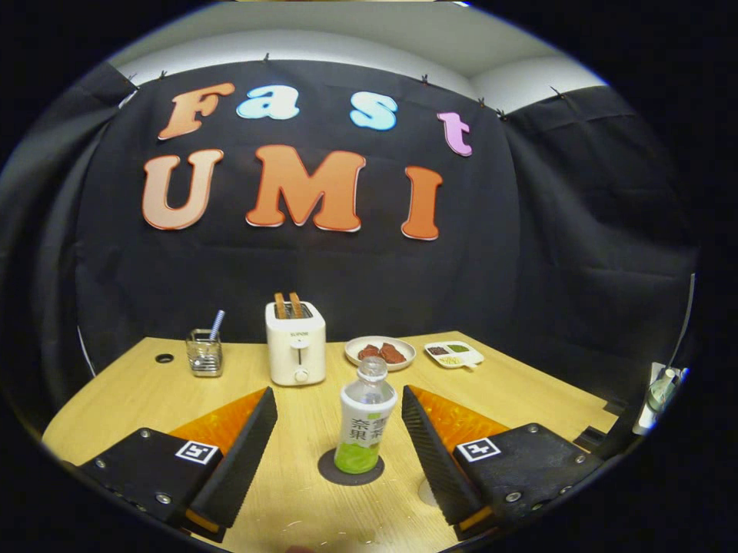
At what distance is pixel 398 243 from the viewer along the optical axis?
0.851 meters

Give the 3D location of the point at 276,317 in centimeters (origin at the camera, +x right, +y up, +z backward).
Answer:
(-19.7, -10.1, -50.7)

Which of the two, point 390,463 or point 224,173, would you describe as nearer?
point 390,463

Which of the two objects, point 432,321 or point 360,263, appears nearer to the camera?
point 360,263

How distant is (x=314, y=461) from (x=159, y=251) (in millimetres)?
762

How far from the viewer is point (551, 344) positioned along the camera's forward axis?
0.978 m

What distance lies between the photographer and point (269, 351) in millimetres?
458

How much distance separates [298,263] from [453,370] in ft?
1.852

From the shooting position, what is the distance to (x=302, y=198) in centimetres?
71.2

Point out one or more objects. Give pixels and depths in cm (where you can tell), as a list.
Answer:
- small clear holder [204, 352]
- white toaster [296, 342]: 45.2 cm
- bottle [364, 420]: 20.4 cm
- worktop [134, 392]
- round plate [380, 352]
- coaster [351, 479]

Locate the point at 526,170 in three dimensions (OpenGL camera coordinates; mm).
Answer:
(908, 690, -1098)

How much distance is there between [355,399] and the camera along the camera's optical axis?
20.7cm

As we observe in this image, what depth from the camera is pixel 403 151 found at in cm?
83.3

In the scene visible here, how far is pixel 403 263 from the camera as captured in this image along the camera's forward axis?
86.6 centimetres

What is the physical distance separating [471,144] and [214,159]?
1085mm

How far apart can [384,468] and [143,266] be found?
875mm

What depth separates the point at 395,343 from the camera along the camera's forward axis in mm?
732

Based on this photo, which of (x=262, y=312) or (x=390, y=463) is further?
(x=262, y=312)
